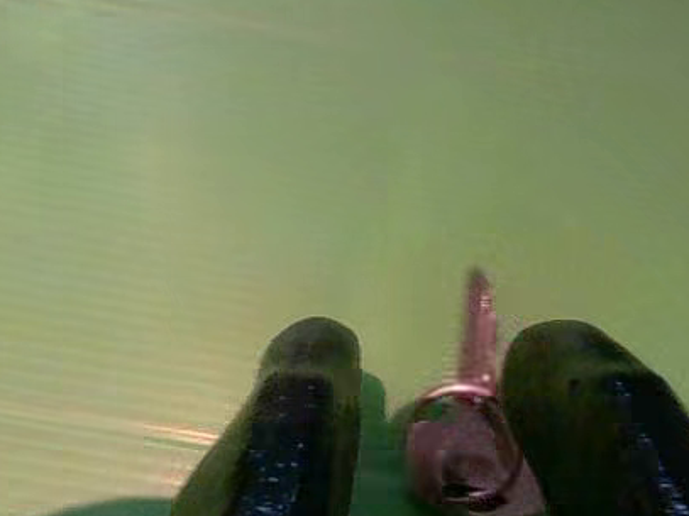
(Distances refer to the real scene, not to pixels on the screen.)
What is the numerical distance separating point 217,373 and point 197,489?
54mm

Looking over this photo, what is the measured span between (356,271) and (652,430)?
0.075 m

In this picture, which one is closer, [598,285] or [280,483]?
[280,483]

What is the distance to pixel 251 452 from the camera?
67 millimetres

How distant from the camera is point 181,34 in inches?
6.70

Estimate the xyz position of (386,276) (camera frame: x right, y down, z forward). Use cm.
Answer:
(0.8, 0.4, 13.3)

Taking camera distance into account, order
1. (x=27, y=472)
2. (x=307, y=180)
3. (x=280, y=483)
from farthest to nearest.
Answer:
1. (x=307, y=180)
2. (x=27, y=472)
3. (x=280, y=483)

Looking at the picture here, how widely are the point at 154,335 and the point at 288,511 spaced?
2.80 inches

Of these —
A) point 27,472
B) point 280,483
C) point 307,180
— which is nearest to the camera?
point 280,483

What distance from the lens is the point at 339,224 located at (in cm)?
14.0

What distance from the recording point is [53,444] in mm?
114

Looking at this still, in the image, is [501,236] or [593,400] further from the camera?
[501,236]

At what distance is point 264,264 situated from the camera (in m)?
0.134

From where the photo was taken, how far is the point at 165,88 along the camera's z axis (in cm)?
16.0

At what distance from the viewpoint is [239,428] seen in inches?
2.86

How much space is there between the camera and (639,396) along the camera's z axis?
0.230ft

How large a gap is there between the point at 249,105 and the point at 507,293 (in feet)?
0.235

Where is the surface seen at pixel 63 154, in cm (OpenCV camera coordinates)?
(-5.8, -2.1, 14.8)

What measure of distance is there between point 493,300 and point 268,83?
0.074 m

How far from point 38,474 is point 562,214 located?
0.110 metres

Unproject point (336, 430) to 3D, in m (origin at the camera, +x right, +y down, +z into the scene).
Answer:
(-0.001, 0.018, 0.072)

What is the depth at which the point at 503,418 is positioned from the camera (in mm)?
113

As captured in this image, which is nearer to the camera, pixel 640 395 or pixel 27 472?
pixel 640 395
